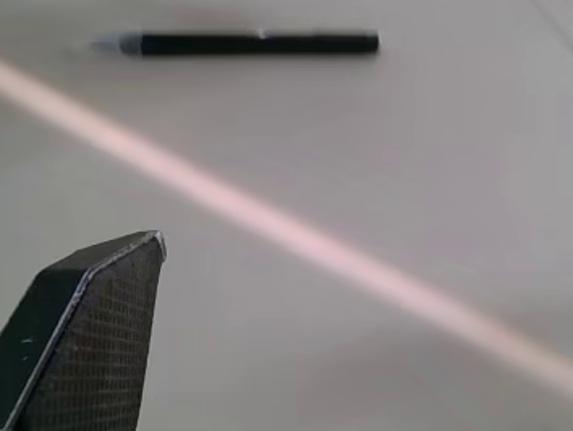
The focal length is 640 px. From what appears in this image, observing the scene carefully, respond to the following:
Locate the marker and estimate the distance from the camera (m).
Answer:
[241, 44], 0.311 m

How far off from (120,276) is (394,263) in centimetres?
17.2

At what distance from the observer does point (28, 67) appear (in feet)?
0.992

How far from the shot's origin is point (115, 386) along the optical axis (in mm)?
80

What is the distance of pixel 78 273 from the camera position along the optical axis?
76mm

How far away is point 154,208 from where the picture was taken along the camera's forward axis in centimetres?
25.6

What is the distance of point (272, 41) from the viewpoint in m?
0.312

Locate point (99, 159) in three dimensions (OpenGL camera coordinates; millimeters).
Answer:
(-79, 24, -271)

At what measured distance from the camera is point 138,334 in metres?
0.091

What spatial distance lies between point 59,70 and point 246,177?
0.362 feet

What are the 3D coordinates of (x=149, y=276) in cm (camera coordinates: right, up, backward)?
(-2.1, -0.9, -9.8)

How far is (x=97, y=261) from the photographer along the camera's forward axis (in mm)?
81

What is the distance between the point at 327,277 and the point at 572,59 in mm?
200

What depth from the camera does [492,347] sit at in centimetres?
22.2
